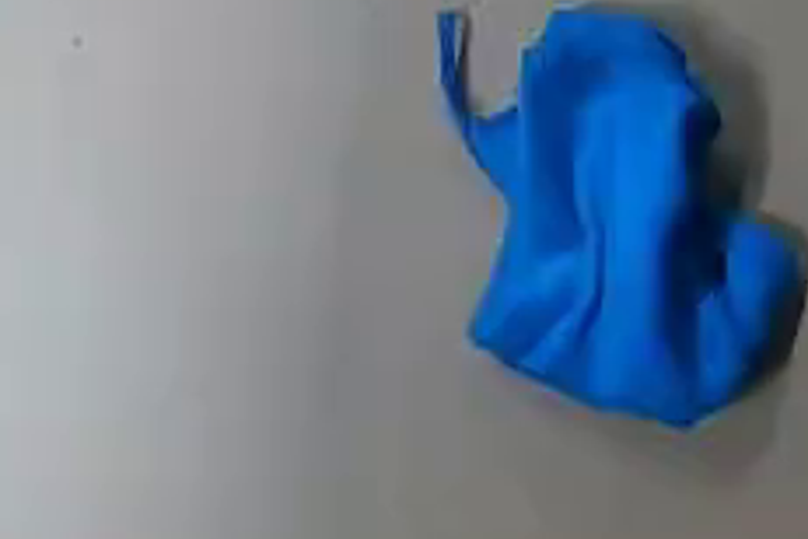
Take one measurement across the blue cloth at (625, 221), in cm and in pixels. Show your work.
Physical size ~ 15.4 cm
Endpoints: (599, 11), (651, 417)
Apparent size = sqrt((651 - 599)**2 + (417 - 11)**2) = 409 px
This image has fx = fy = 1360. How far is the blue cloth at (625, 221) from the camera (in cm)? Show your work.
Distance from the camera = focal length * physical size / apparent size = 1360 * 15.4 / 409 = 51.2 cm
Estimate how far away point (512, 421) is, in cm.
56.0
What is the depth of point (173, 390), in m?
0.562
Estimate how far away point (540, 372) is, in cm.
53.2
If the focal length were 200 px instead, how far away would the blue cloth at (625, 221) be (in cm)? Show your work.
Distance from the camera = focal length * physical size / apparent size = 200 * 15.4 / 409 = 7.5 cm
